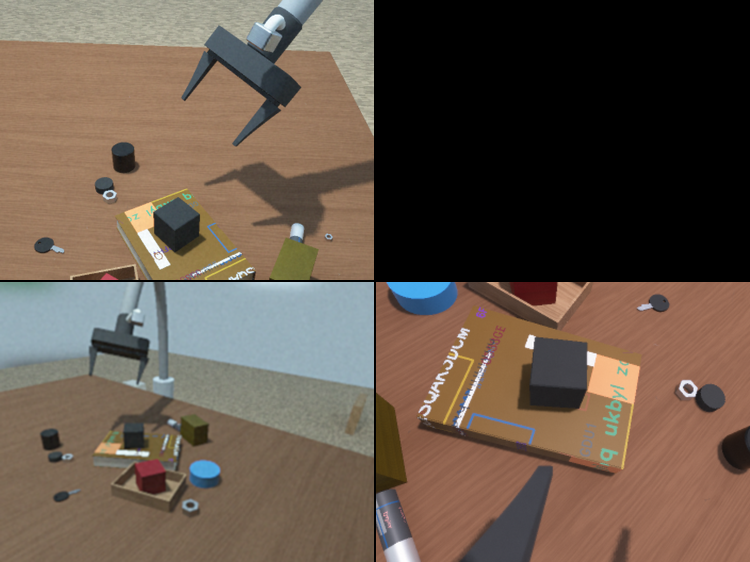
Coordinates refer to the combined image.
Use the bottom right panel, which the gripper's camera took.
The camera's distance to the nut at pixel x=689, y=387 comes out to 30.8 cm.
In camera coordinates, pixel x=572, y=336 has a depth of 29.0 cm.
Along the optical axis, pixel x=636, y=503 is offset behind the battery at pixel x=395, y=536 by 3.7 cm.
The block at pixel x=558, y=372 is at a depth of 22.7 cm.
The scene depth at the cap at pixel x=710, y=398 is 29.8 cm.
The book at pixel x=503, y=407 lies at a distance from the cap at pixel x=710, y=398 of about 21.5 cm.
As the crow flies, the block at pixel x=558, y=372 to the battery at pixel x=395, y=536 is 16.6 cm.
